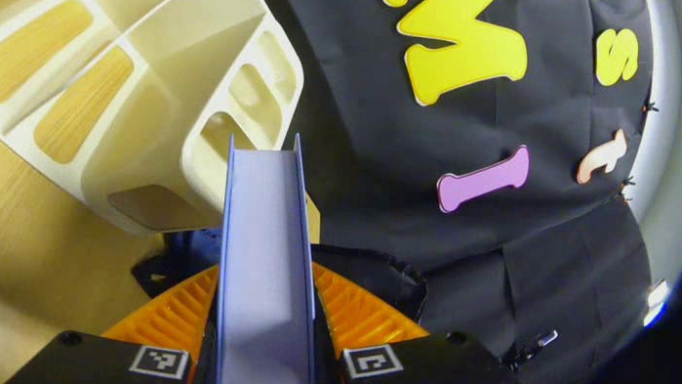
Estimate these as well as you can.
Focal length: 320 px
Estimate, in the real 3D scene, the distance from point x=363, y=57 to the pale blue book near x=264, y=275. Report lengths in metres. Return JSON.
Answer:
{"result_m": 0.511}
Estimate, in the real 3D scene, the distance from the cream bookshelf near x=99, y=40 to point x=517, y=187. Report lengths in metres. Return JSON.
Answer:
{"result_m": 0.950}
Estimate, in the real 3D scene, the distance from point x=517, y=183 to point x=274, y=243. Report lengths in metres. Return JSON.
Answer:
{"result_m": 0.816}
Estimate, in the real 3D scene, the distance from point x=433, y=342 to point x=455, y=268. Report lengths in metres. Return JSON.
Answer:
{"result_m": 0.896}
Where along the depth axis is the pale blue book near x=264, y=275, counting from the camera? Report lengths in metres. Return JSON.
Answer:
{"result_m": 0.119}
